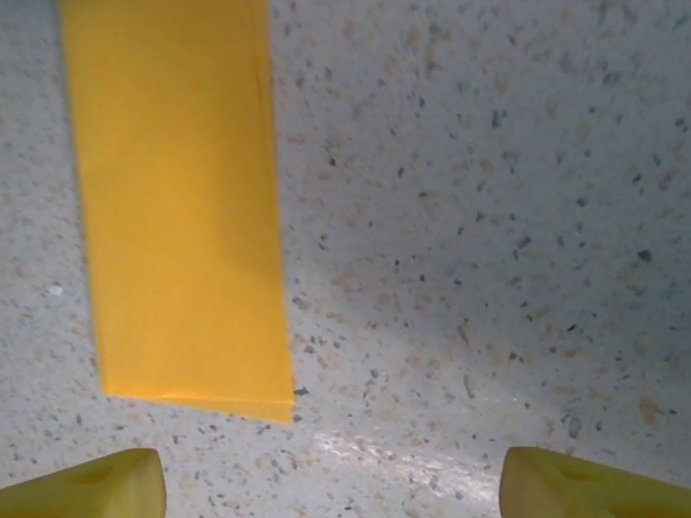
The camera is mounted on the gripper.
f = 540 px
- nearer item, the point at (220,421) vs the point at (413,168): The point at (413,168)
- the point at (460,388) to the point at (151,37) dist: 6.4 inches
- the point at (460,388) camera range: 5.6 inches
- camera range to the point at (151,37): 7.6 inches
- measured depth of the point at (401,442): 6.0 inches
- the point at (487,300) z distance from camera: 5.4 inches
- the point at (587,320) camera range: 5.0 inches
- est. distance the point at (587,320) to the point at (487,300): 0.9 inches
